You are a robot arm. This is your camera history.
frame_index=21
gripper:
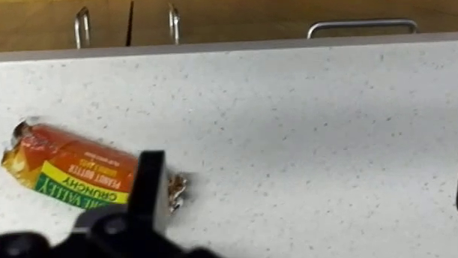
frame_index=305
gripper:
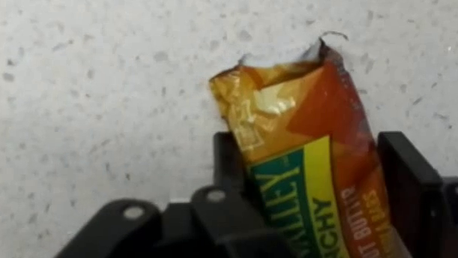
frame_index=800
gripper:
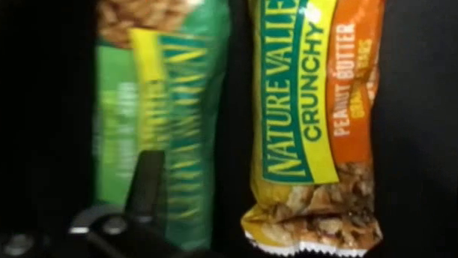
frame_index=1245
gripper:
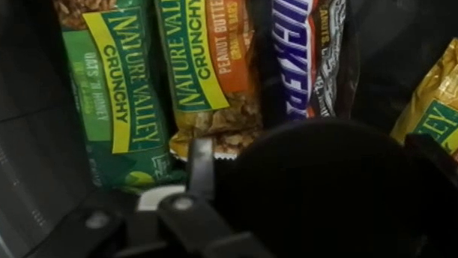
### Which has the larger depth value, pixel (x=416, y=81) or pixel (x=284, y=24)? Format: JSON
{"answer": "pixel (x=416, y=81)"}

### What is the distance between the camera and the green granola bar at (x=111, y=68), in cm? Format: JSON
{"answer_cm": 23.8}

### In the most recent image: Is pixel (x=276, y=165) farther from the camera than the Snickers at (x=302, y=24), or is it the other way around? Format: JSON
{"answer": "Snickers at (x=302, y=24)"}

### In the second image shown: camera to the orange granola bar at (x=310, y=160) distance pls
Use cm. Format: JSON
{"answer_cm": 15.4}

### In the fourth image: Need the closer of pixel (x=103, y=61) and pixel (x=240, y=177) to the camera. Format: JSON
{"answer": "pixel (x=240, y=177)"}

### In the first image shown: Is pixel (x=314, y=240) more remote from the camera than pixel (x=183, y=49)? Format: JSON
{"answer": true}

